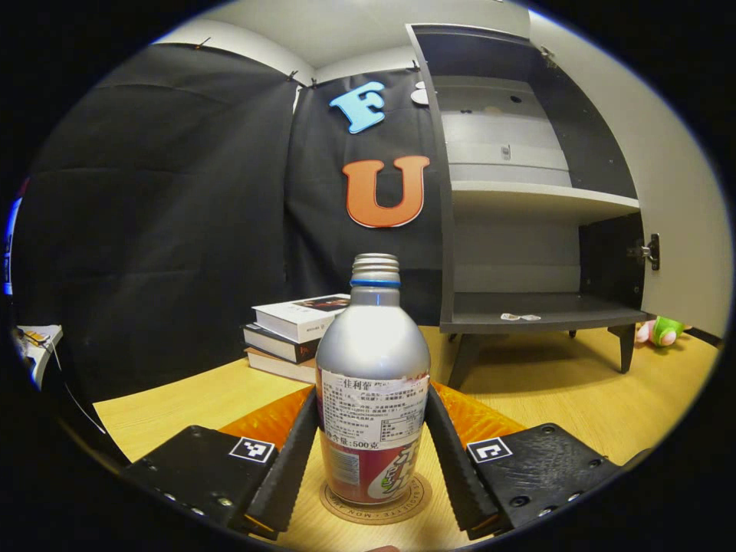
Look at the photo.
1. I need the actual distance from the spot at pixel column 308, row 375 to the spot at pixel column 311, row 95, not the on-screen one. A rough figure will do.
1.28 m.
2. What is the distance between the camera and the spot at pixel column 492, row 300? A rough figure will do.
0.42 m.
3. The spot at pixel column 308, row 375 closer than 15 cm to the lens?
No.
